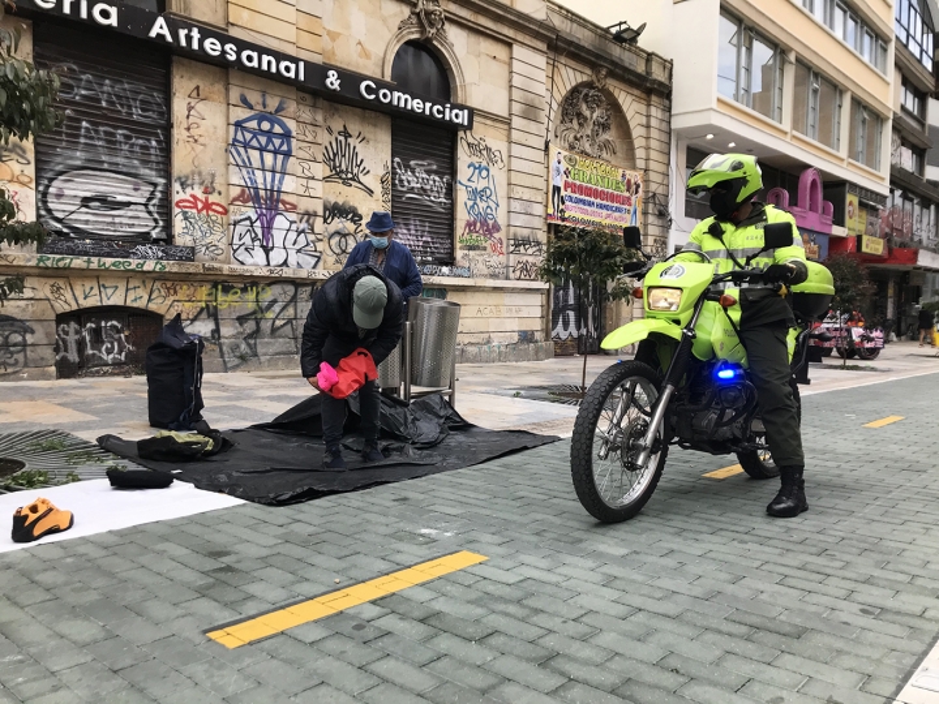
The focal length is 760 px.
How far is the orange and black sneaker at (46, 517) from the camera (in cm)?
382.6
